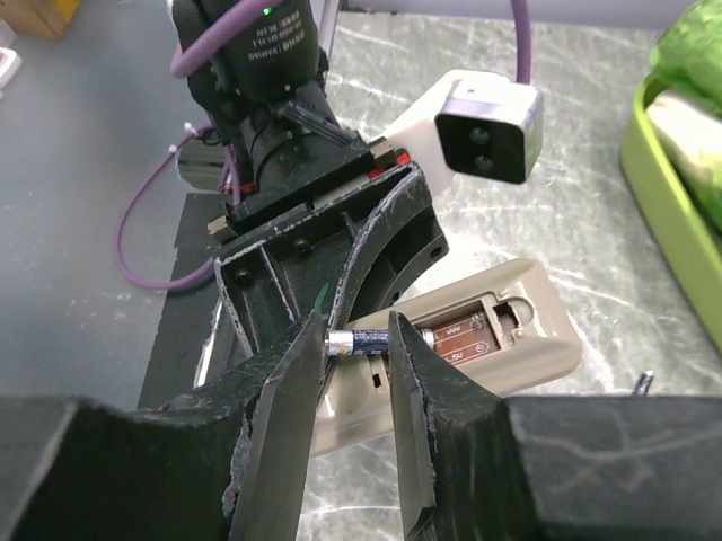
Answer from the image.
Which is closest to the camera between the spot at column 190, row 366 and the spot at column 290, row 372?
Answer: The spot at column 290, row 372
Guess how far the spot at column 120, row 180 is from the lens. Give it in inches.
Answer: 19.2 inches
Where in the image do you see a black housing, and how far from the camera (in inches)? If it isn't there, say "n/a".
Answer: column 269, row 32, 8.0 inches
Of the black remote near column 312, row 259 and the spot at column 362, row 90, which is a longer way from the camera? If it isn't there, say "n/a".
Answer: n/a
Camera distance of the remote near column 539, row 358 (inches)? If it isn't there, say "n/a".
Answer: 6.9 inches
